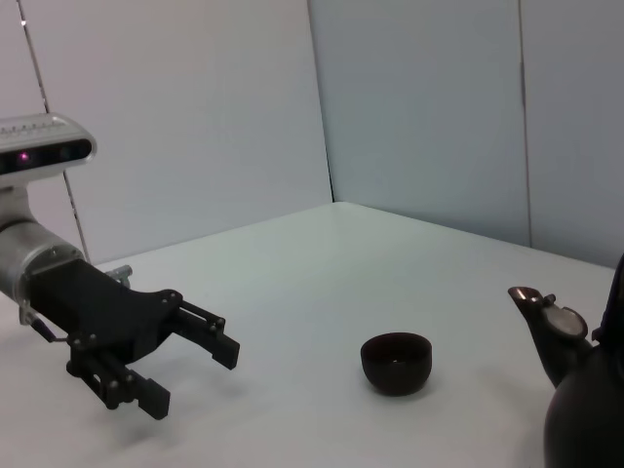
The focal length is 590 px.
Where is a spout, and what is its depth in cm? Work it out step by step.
Position in the image: (541, 314)
Opposite edges: (532, 337), (579, 315)
Size in pixels = √((579 - 532)² + (337 - 315)²) = 52 px
Real size ≈ 2.8 cm
Depth = focal length · real size / size in pixels = 590 · 2.8 / 52 = 31.8 cm
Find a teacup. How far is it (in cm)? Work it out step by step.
Position in the image: (397, 364)
Opposite edges: (362, 364), (431, 364)
Size in pixels = 431 - 362 = 69 px
Real size ≈ 4.8 cm
Depth = focal length · real size / size in pixels = 590 · 4.8 / 69 = 41.0 cm
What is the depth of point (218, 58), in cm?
88.0
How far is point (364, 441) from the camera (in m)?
0.37
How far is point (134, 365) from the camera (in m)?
0.52
